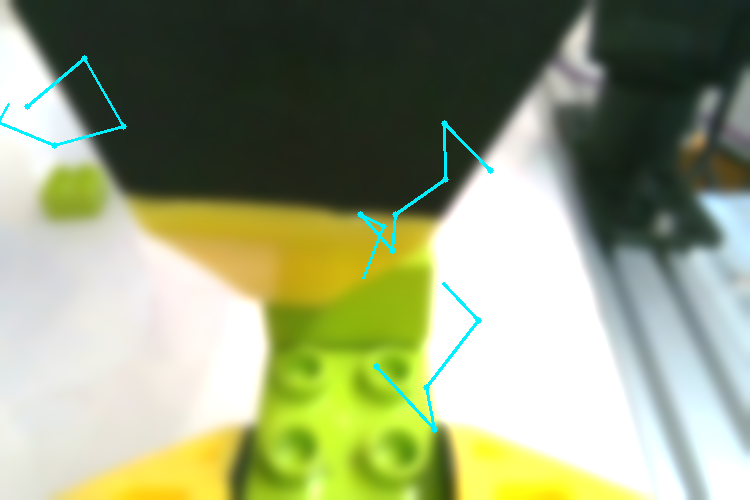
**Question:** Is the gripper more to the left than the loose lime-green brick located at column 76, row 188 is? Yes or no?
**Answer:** no

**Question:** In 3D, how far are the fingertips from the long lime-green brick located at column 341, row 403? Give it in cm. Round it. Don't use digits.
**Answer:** one centimetre

